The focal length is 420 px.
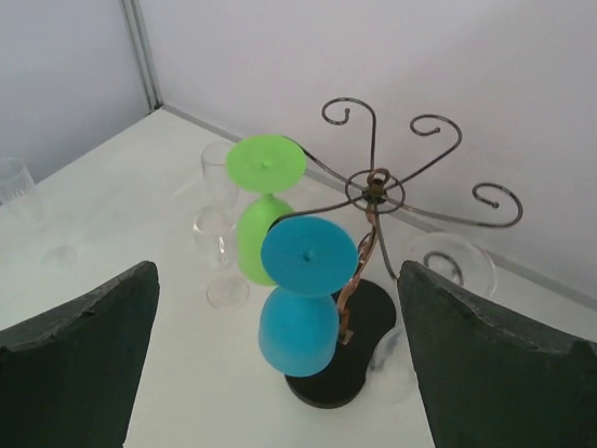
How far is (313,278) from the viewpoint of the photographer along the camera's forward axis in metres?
0.314

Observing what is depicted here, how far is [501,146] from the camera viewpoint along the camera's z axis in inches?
25.54

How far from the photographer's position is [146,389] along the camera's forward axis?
584mm

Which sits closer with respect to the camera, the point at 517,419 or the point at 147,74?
the point at 517,419

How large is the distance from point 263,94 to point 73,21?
41.8 cm

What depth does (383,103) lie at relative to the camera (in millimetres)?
716

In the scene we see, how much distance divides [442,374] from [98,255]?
0.740 meters

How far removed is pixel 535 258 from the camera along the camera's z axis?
2.433ft

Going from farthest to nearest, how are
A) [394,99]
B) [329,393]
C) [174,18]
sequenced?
[174,18] > [394,99] > [329,393]

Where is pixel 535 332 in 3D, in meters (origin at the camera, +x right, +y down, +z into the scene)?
(0.048, 0.022, 0.087)

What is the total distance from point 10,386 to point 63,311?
32mm

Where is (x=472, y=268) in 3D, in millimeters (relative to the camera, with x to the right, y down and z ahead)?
(133, 35, 329)

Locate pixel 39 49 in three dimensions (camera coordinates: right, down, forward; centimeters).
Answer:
(-51.2, -34.5, 80.6)

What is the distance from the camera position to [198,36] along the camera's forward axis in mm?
862

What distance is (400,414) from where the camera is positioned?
57.2cm

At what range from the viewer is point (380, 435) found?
0.555 metres

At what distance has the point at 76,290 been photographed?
689 millimetres

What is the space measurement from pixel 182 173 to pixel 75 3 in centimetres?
39.9

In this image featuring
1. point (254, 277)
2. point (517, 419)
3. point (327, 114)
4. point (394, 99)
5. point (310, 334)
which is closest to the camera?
point (517, 419)

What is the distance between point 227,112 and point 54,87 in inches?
14.42

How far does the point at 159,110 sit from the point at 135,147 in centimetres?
15.4

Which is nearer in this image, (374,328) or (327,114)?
(374,328)

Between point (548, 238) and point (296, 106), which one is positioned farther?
point (296, 106)
